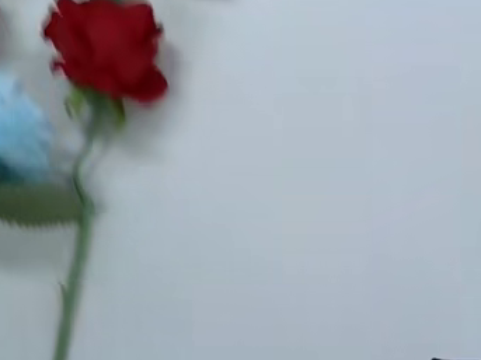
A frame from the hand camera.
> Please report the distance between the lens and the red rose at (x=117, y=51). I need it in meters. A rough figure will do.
0.36 meters.
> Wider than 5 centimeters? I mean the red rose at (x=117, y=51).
Yes.
